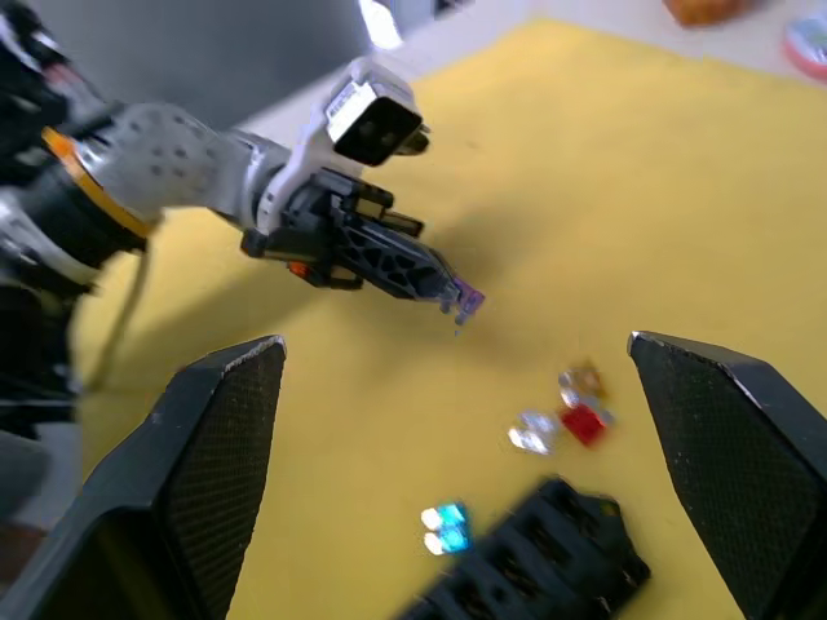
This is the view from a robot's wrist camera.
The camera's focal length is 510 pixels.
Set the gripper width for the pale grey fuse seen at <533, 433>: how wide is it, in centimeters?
1.9 centimeters.
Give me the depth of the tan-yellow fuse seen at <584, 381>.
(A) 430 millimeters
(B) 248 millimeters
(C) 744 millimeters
B
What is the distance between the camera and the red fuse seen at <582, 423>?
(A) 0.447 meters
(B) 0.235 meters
B
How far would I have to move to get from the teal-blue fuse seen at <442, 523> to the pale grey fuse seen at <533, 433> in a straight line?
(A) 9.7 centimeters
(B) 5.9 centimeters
B
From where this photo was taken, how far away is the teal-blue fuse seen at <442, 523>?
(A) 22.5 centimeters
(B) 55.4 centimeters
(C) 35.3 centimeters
A
